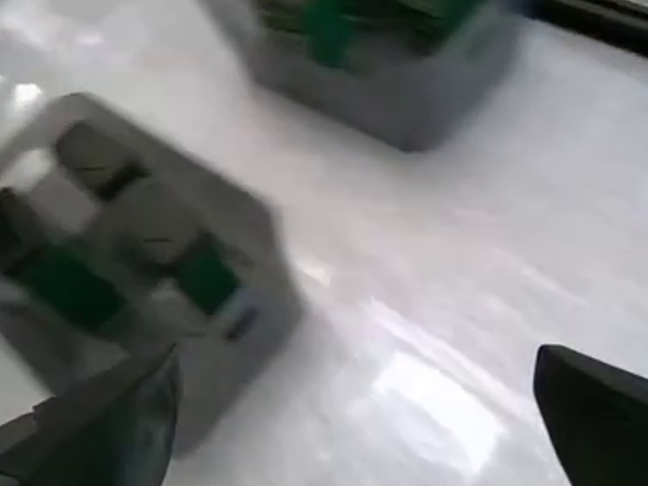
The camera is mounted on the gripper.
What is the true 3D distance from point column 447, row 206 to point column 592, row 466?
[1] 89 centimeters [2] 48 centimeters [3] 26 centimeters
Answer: 3
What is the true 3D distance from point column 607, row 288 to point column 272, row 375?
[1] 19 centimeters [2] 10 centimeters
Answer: 1
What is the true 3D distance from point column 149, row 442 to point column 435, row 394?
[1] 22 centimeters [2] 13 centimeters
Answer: 1
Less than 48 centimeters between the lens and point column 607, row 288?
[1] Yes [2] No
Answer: 1
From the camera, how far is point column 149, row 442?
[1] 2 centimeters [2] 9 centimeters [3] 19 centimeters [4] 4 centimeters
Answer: 2
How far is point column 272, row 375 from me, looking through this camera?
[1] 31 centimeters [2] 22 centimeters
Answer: 1
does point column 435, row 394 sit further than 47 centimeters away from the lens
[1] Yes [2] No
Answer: 2
